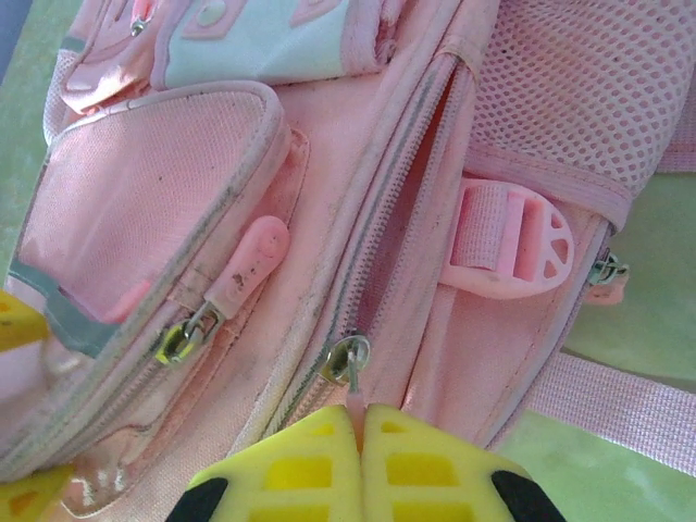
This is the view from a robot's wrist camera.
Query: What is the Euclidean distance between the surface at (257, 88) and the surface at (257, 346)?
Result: The vector from the surface at (257, 88) to the surface at (257, 346) has a length of 8.2 cm.
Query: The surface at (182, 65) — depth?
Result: The surface at (182, 65) has a depth from the camera of 17.7 cm.
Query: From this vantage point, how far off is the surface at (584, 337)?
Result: The surface at (584, 337) lies at roughly 16.3 cm from the camera.
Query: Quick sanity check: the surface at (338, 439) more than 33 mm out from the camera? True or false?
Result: True
